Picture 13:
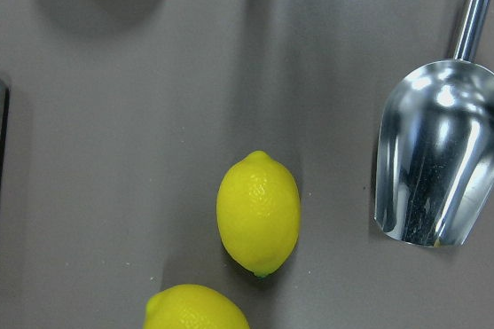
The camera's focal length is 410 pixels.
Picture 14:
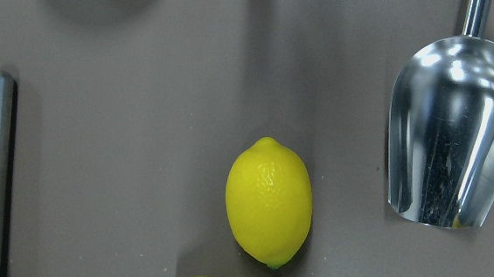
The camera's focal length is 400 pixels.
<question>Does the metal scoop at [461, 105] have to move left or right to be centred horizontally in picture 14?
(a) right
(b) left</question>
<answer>(b) left</answer>
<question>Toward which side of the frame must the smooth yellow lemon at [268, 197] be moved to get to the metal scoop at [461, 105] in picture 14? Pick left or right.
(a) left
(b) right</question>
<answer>(b) right</answer>
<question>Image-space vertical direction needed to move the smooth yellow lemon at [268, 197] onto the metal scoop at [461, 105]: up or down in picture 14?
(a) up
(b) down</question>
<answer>(a) up</answer>
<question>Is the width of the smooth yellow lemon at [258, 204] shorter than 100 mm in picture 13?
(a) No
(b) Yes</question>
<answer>(b) Yes</answer>
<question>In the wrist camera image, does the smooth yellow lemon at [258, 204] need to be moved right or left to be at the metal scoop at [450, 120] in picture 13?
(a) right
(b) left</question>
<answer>(a) right</answer>
